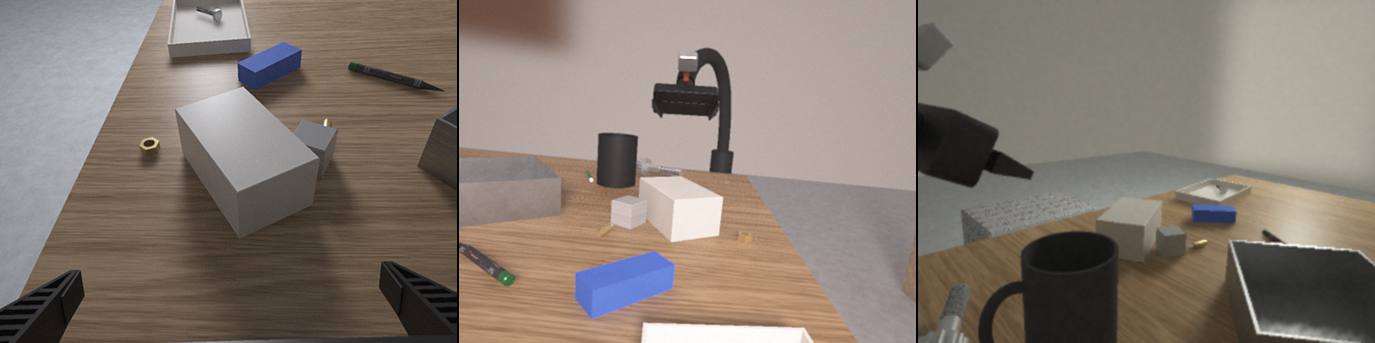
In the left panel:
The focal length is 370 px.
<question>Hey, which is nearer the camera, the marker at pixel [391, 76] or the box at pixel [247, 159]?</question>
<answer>box</answer>
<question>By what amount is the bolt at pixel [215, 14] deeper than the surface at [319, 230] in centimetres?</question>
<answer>31.5</answer>
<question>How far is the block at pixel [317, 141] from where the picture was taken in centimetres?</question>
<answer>35.8</answer>
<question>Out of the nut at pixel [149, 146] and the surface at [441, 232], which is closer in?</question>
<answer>surface at [441, 232]</answer>
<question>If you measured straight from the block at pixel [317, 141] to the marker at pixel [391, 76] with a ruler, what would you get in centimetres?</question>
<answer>20.4</answer>
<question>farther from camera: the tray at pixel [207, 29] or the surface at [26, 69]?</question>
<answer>surface at [26, 69]</answer>
